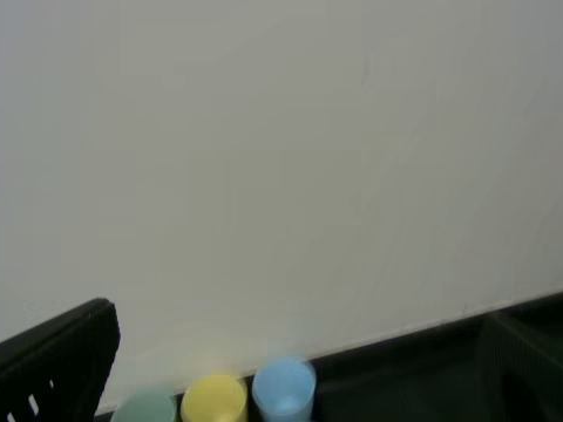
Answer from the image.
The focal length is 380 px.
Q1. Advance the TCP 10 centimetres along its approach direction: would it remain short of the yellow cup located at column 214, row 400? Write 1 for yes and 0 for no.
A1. 1

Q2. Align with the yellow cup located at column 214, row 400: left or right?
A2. left

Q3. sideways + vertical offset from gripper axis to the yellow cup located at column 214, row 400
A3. left by 9.5 centimetres, down by 34.5 centimetres

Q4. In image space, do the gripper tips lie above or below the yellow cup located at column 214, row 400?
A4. above

